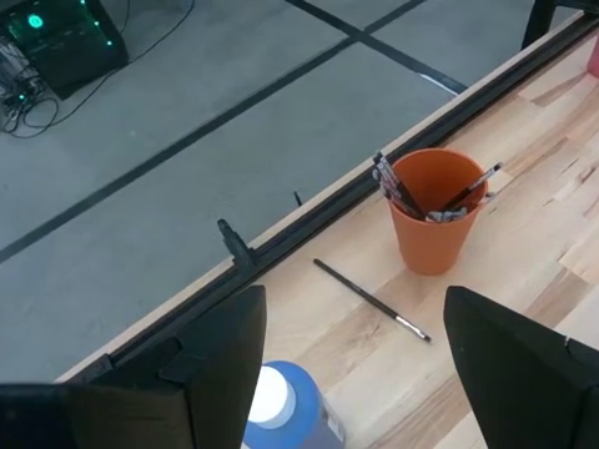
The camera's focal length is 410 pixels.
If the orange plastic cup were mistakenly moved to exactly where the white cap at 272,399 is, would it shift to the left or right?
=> left
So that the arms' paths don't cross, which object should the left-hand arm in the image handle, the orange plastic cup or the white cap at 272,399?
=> the white cap
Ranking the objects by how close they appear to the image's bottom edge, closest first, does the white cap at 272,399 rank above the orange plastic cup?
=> yes
